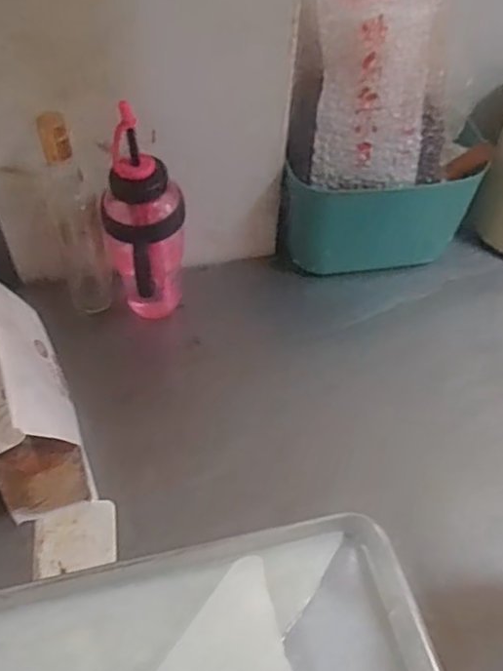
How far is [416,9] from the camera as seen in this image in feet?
2.578

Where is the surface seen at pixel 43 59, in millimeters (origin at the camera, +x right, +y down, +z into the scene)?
(-222, -285, 706)

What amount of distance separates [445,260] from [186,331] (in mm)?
382

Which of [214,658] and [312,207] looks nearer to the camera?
[214,658]

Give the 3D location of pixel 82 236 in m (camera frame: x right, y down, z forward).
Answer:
(-0.218, -0.123, 0.825)

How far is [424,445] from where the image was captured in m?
0.765

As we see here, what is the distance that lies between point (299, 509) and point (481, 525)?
193 millimetres

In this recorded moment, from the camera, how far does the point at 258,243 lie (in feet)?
3.056

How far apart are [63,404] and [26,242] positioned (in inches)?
12.80

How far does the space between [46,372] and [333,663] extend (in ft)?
1.393

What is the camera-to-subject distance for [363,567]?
0.666m

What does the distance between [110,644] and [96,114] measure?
22.89 inches

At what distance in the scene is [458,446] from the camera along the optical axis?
758mm

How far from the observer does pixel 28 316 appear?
2.289ft

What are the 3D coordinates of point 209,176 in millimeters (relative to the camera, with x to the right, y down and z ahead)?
(-56, -191, 830)

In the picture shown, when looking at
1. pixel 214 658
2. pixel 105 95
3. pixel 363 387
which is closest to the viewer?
pixel 214 658

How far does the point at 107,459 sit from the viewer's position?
74.3 cm

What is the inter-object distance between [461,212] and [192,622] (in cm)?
62.2

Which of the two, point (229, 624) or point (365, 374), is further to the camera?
point (365, 374)

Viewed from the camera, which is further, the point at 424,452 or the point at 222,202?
the point at 222,202

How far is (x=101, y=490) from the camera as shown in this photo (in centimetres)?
72.0

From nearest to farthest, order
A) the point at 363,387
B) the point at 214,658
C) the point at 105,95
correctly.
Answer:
the point at 214,658 < the point at 105,95 < the point at 363,387

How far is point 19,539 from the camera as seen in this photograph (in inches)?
26.25
